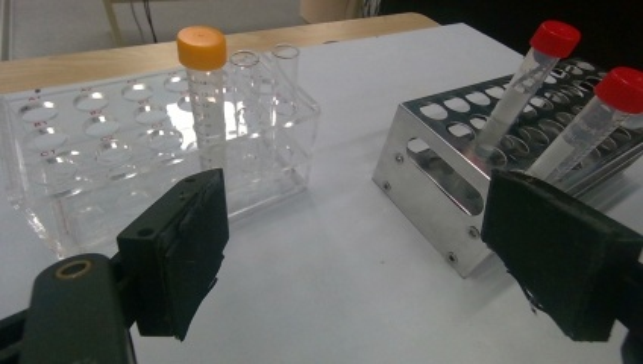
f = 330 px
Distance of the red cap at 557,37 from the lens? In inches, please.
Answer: It's roughly 6.8 in from the lens.
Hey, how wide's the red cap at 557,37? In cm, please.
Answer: 2.1 cm
